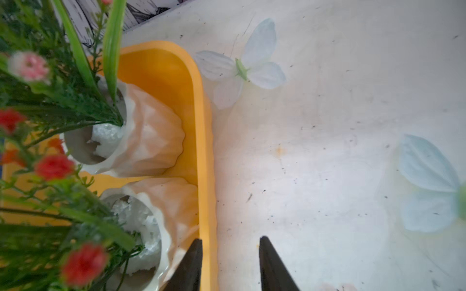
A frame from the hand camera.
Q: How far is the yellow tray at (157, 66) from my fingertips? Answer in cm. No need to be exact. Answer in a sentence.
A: It measures 17 cm.
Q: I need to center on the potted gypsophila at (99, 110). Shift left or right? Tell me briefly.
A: Confirmed: left.
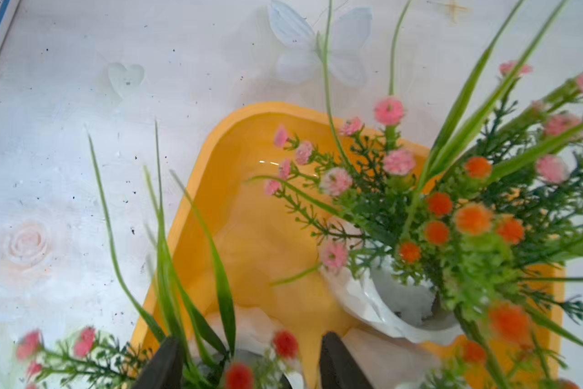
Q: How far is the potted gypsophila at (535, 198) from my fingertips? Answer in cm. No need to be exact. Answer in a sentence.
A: It measures 13 cm.
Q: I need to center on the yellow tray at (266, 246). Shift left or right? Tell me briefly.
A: Confirmed: right.
